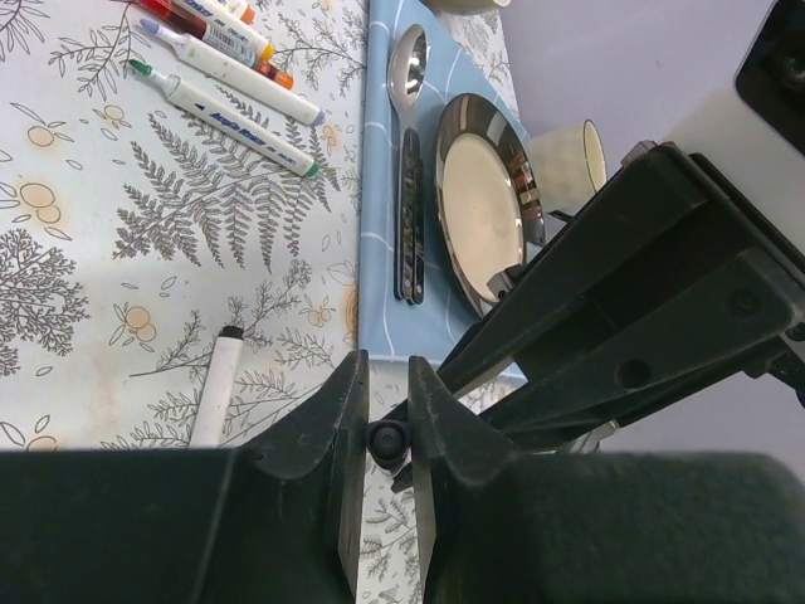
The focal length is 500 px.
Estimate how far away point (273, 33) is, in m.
0.296
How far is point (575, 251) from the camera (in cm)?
14.7
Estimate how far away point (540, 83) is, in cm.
63.6
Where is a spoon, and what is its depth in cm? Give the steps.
Pixel: (409, 57)
Edges: (403, 298), (408, 28)
Span in the image = √((408 - 403)² + (298 - 28)²) = 270 px
Physical span ≈ 20.6 cm
Depth = focal length × physical span / span in the image = 500 × 20.6 / 270 = 38.1 cm
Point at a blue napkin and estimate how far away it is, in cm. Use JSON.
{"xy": [398, 330], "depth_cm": 35.1}
